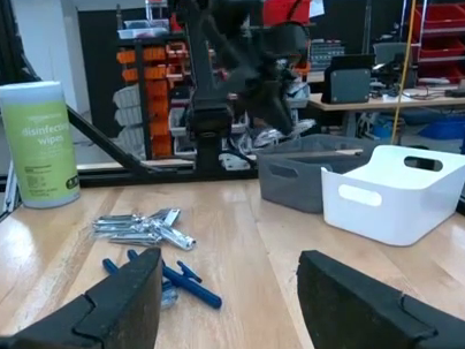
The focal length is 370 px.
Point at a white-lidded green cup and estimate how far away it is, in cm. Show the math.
Location: (32, 100)
Edge pixels: (28, 83), (55, 205)
Size in the image = √((55 − 28)² + (205 − 83)²) = 125 px
Actual size ≈ 20.7 cm
Distance = focal length × actual size ÷ size in the image = 370 × 20.7 ÷ 125 = 61.3 cm
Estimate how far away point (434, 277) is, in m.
0.405
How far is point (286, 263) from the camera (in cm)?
45.1
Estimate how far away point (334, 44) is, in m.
3.454
